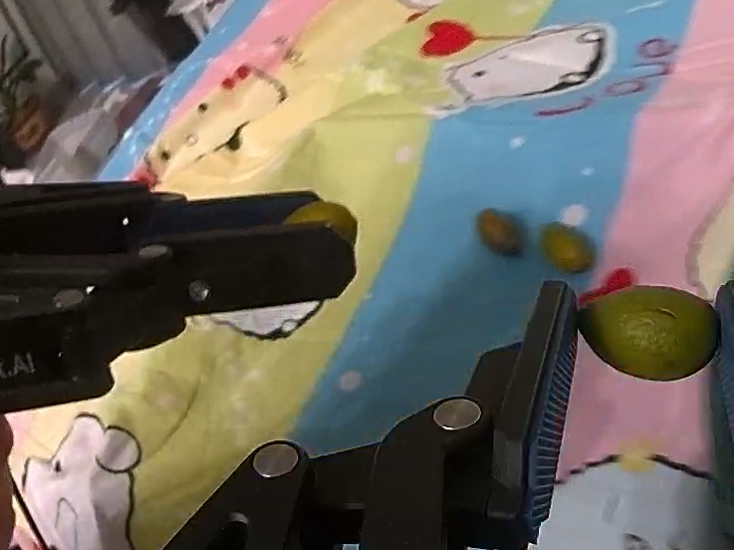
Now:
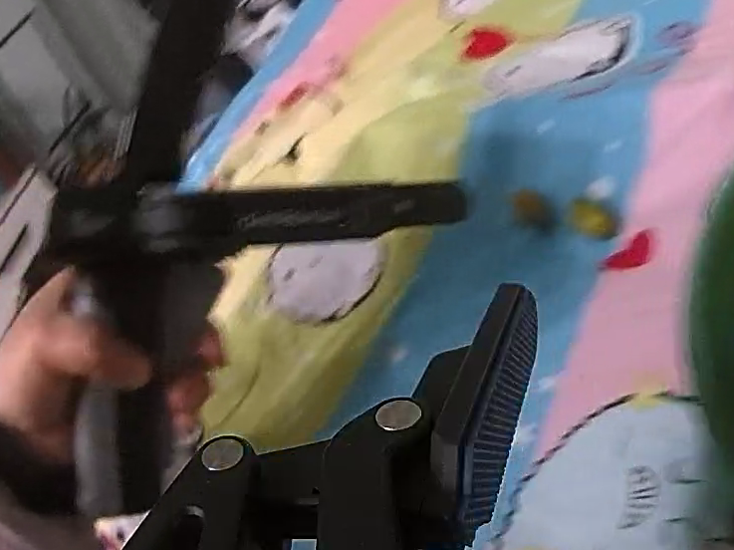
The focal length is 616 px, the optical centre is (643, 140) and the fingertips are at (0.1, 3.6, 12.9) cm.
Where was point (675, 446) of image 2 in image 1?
[674, 516]
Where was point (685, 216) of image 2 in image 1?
[670, 258]
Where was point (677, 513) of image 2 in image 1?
out of view
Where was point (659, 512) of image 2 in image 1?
out of view
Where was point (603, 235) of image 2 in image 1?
[577, 269]
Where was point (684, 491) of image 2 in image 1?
out of view
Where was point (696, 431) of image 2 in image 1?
[697, 503]
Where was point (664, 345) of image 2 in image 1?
[656, 403]
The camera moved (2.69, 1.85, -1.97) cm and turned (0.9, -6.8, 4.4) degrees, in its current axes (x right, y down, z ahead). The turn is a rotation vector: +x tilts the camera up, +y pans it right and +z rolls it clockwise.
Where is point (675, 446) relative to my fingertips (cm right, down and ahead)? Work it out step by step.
In image 1: (674, 516)
Lens distortion: large, but it mostly cancels out here
Without the rotation = (674, 516) rotated by (-0.9, 6.8, -4.4) degrees = (779, 529)
Disparity in x = 779 - 675 = 104 px
Pixels from centre = 779 - 643 = 136 px
Depth = (focal length · move right - pixels from centre · move ahead) / disparity = (616 · 2.69 - 136 · (-1.97)) / 104 = (1657.04 - (-267.92)) / 104 = 1924.96 / 104 = 18.5 cm
Right of the camera ≈ 1.1 cm
Down from the camera ≈ 10.0 cm
Offset = (right, down, depth) - fingertips = (1.1, 10.0, 18.5) - (0.1, 3.6, 12.9) = (1.0, 6.4, 5.6) cm
If I closed now, would that point be between the fingertips? no
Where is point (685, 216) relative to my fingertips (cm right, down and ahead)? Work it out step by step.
In image 1: (670, 258)
Lens distortion: small
Without the rotation = (670, 258) rotated by (-0.9, 6.8, -4.4) degrees = (754, 264)
Disparity in x = 754 - 685 = 69 px
Pixels from centre = 754 - 643 = 111 px
Depth = (focal length · move right - pixels from centre · move ahead) / disparity = (616 · 2.69 - 111 · (-1.97)) / 69 = (1657.04 - (-218.67)) / 69 = 1875.71 / 69 = 27.2 cm
Right of the camera = (x - centre x) · depth / focal length = (685 - 643) · 27.2 / 616 = 1.9 cm
Down from the camera = (y - centre y) · depth / focal length = (216 - 140) · 27.2 / 616 = 3.4 cm
Offset = (right, down, depth) - fingertips = (1.9, 3.4, 27.2) - (0.1, 3.6, 12.9) = (1.8, -0.2, 14.3) cm
If I closed now, would that point be between the fingertips? no
